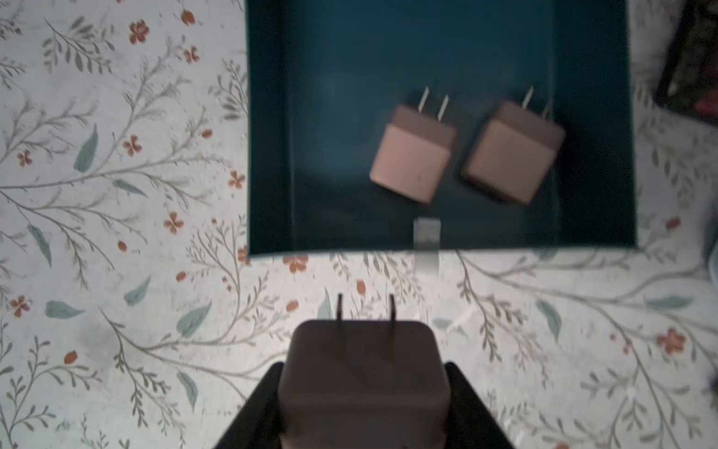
Need to know the nearer one: pixel column 84, row 63 or the point seen at column 436, row 26. Answer: point seen at column 436, row 26
Could you estimate how far pixel column 79, row 257 is from the camera? (in cm) Just the number. Answer: 23.6
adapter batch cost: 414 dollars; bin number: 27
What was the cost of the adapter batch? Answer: 414 dollars
dist the point seen at column 436, row 26 to pixel column 340, row 99? (in cm) Just the number. Answer: 7.8
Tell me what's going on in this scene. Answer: A camera looks down on a pale surface printed with leaves and small flowers, where a dark teal open box holds two plug adapters. Another adapter is in the foreground between the dark gripper fingers. The picture is a bit dim and blurry.
camera to pixel column 340, row 99 distance pls
(in cm) Just the number. Answer: 20.7
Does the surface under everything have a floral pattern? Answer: Yes, it is decorated with leaves, stems and small flowers.
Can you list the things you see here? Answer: There are three plug adapters with metal prongs, a dark teal box, a leafy floral surface, dark gripper fingers and part of a dark object at the upper right edge.
